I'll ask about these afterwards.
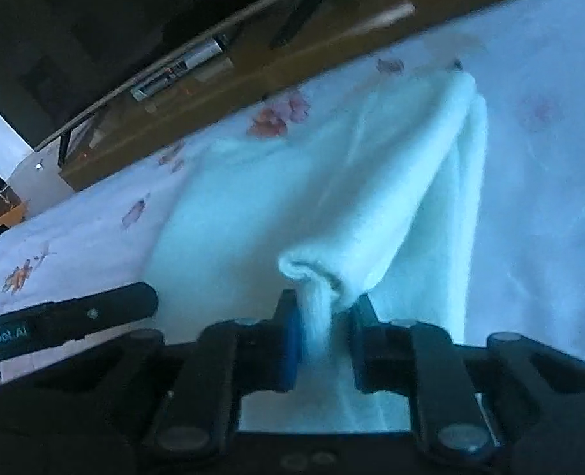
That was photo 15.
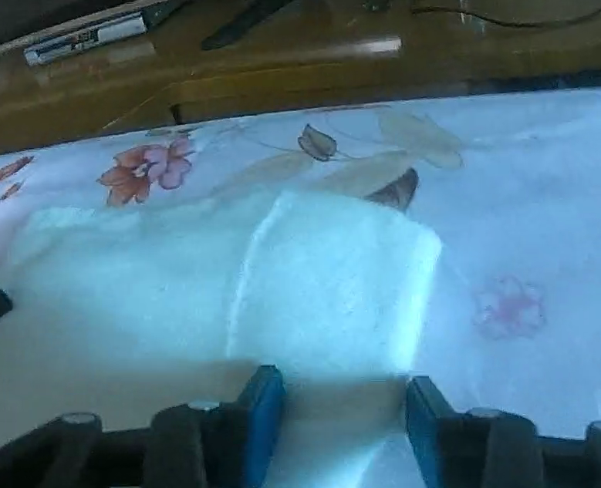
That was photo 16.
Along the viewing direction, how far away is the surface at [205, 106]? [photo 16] 27.9 in
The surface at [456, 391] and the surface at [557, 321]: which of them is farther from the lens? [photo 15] the surface at [557, 321]
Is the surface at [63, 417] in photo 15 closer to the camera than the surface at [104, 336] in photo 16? yes
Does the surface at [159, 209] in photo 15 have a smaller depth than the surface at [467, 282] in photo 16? no
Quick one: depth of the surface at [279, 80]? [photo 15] 30.0 in
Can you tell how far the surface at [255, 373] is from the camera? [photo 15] 4.0 in
